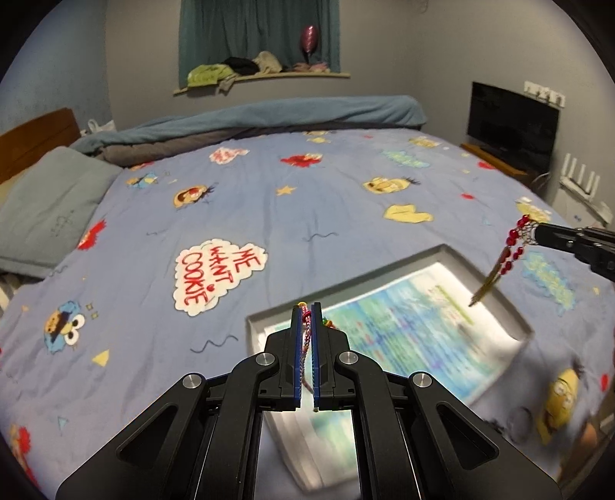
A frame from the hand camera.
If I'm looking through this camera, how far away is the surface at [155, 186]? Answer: About 59.8 centimetres
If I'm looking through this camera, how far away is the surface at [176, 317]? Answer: About 27.2 centimetres
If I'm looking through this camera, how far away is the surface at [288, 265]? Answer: About 34.5 centimetres
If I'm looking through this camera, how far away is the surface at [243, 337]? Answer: About 25.6 centimetres
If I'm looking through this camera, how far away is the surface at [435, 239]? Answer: About 36.9 centimetres
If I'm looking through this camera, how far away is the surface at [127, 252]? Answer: About 37.2 centimetres
